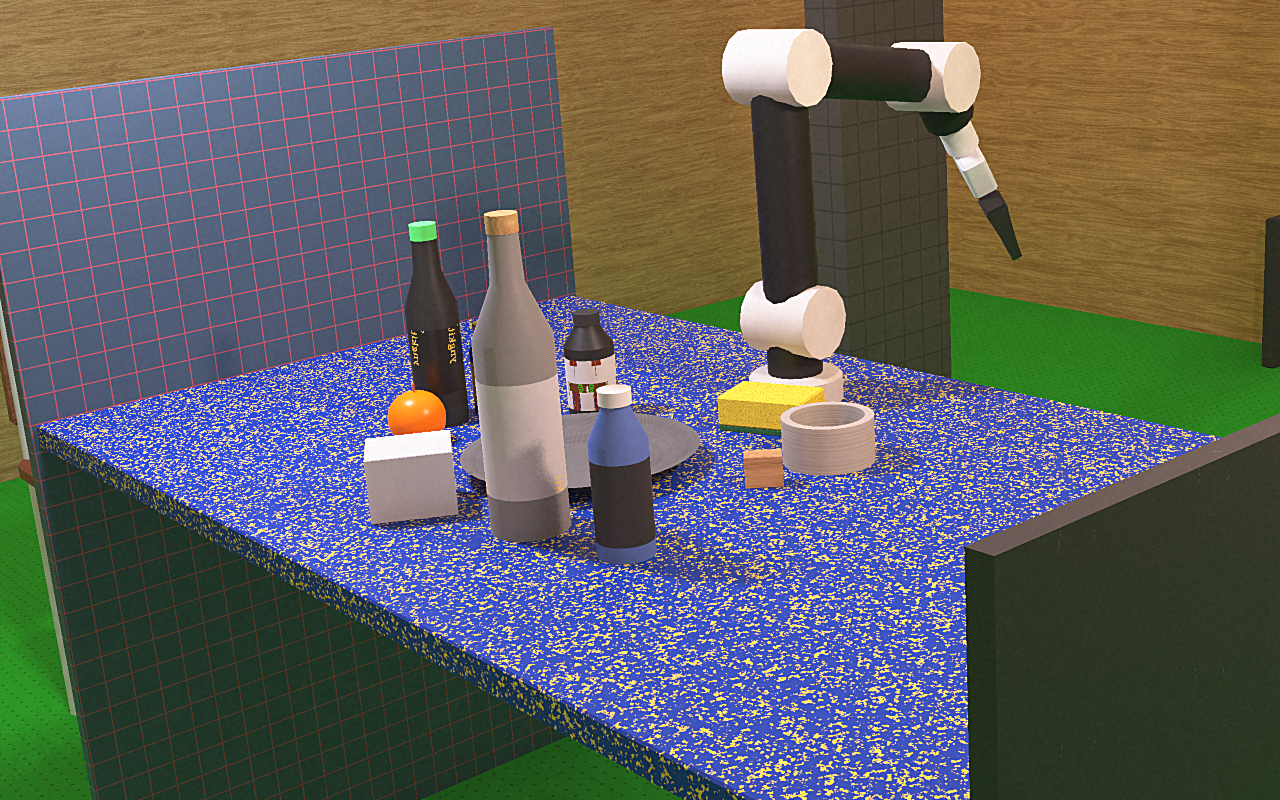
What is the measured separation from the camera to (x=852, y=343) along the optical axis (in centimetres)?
296.3

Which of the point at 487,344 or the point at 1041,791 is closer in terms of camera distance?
the point at 1041,791

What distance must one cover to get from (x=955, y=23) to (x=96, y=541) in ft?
12.073

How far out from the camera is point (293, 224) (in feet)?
7.419

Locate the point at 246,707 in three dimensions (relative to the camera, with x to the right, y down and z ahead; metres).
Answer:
(-0.538, 0.420, 2.345)

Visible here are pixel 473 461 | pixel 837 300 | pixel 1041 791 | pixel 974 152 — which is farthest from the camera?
pixel 974 152

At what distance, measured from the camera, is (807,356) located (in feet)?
6.245

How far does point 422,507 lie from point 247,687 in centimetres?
80.3

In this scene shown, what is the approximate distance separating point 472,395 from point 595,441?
0.606m

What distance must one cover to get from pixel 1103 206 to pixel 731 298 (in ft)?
4.035

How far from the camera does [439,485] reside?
1661 millimetres

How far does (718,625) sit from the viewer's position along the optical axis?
1376 millimetres

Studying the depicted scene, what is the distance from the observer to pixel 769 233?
1.876 metres

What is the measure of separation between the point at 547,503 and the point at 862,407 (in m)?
0.365

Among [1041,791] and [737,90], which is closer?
[1041,791]

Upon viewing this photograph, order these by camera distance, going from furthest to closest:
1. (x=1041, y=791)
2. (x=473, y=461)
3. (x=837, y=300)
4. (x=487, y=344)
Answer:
(x=837, y=300) → (x=473, y=461) → (x=487, y=344) → (x=1041, y=791)

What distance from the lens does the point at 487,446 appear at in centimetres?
157.8

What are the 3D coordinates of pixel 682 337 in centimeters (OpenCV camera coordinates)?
(5.6, -8.3, 227.3)

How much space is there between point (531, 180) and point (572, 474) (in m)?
0.839

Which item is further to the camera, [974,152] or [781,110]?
[974,152]

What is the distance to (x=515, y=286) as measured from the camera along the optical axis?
1544mm

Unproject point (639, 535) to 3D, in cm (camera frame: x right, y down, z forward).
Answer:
(0.0, 11.9, 151.2)

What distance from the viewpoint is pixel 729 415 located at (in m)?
1.858
